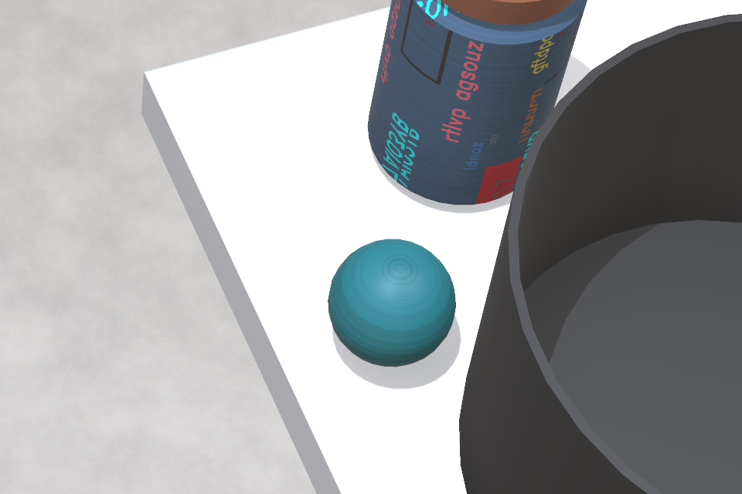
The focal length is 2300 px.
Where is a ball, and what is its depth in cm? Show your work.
Pixel: (392, 302)
Opposite edges: (347, 257), (437, 347)
Span in the image = √((437 − 347)² + (347 − 257)²) = 127 px
Physical span ≈ 4.2 cm
Distance from the camera = focal length × physical span / span in the image = 2300 × 4.2 / 127 = 76.1 cm
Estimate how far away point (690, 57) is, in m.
0.741
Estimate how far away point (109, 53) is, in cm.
175.7
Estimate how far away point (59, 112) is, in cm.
172.1
